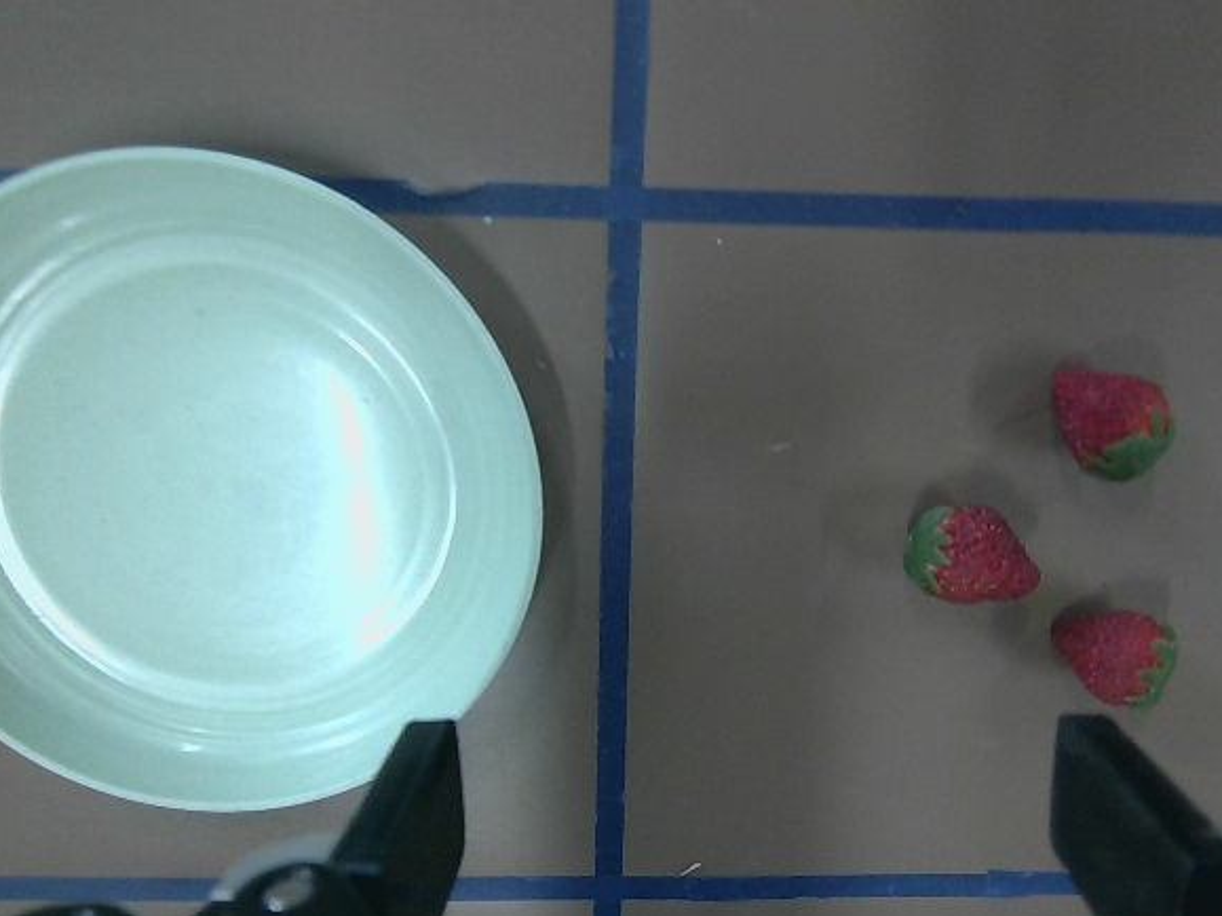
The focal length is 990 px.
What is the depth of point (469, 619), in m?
0.30
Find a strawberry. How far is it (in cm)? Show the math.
Location: (965, 558)
Opposite edges: (906, 555), (1026, 555)
Apparent size = 1026 - 906 = 120 px
True size ≈ 3.5 cm
Depth = focal length * true size / apparent size = 990 * 3.5 / 120 = 28.9 cm
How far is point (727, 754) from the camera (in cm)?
33.6
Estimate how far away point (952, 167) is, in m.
0.29
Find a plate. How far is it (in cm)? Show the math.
Location: (266, 497)
Opposite edges: (265, 165), (265, 807)
Apparent size = 807 - 165 = 642 px
True size ≈ 19.1 cm
Depth = focal length * true size / apparent size = 990 * 19.1 / 642 = 29.5 cm
